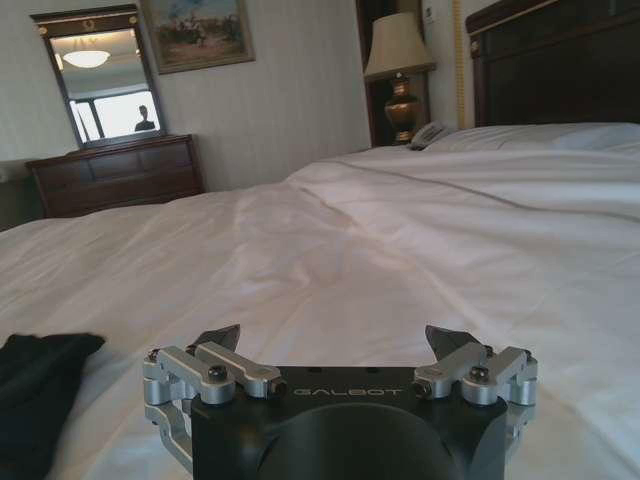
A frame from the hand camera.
For this photo, is point (141, 18) or point (120, 400) closer to the camera? Answer: Point (120, 400)
Please tell me the depth of point (105, 435) as seen from the camera. Answer in m. Answer: About 0.35 m
From this vantage point, how far off is point (487, 20)? Answer in m. Answer: About 1.75 m
How far away from the viewer does point (94, 297) sit? Answer in m. Answer: About 0.65 m
Tell me the distance from the viewpoint to point (490, 143). Answer in m. Answer: About 1.37 m
the depth at point (153, 158)? Answer in m. Answer: About 2.93 m
